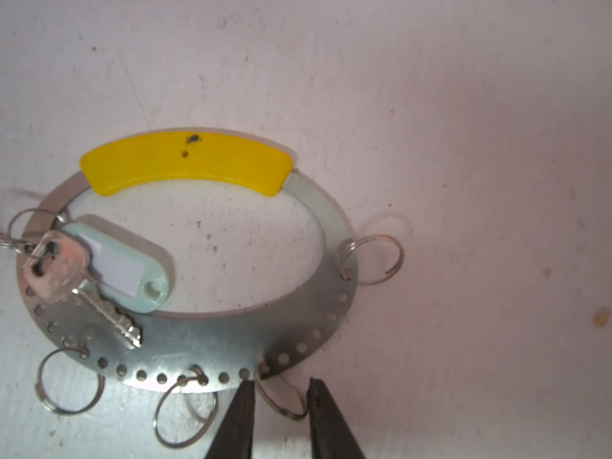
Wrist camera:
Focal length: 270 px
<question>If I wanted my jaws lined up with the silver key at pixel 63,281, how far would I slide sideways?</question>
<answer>Maybe 8.5 cm left.</answer>
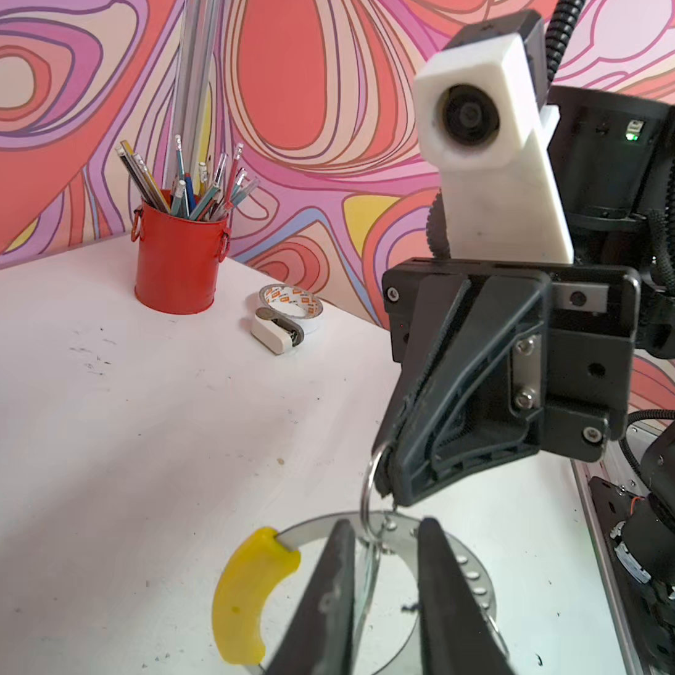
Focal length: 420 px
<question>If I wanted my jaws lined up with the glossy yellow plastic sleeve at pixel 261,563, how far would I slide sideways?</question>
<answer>Maybe 3.6 cm left.</answer>
